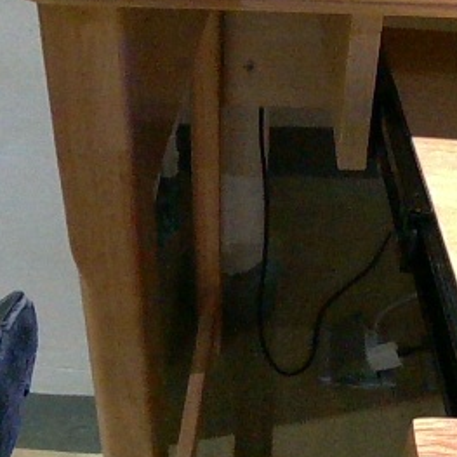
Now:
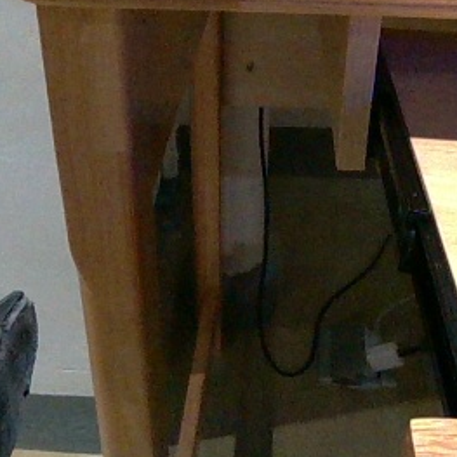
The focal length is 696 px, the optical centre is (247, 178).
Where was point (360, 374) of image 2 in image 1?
[360, 374]
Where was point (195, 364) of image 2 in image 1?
[195, 363]
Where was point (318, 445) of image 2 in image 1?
[318, 445]
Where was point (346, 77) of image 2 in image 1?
[348, 76]
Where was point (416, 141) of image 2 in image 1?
[417, 141]
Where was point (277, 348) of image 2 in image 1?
[276, 347]
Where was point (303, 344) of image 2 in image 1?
[302, 344]
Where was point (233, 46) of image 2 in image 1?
[233, 45]
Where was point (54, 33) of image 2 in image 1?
[55, 32]
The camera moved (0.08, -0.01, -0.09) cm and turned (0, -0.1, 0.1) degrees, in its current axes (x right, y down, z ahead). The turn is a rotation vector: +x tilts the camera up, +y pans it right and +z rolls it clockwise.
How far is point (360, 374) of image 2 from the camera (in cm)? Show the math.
Match in image 1: (360, 374)
Lens distortion: small
With the camera's turn undone = (360, 374) rotated by (0, 0.1, -0.1) degrees = (362, 374)
Disparity in x = 362 − 360 = 2 px, too small to triangulate
Estimated depth ≈ 99.3 cm
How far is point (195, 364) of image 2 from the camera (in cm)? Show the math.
Match in image 1: (195, 363)
Lens distortion: small
With the camera's turn undone = (195, 363) rotated by (0, 0.1, -0.1) degrees = (197, 363)
Disparity in x = 197 − 195 = 2 px, too small to triangulate
Estimated depth ≈ 90.0 cm
